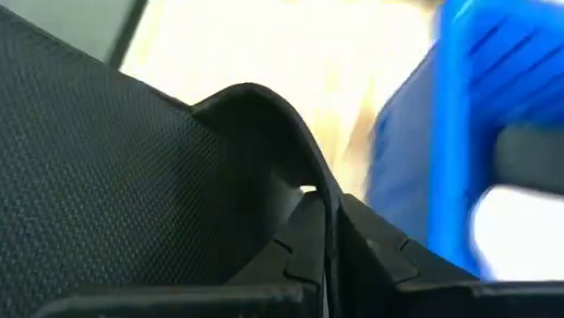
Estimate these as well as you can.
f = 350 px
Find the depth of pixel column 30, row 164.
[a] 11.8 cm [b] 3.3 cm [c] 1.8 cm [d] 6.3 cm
a
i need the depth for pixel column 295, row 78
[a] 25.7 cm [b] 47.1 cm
b
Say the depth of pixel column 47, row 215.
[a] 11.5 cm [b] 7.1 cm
a
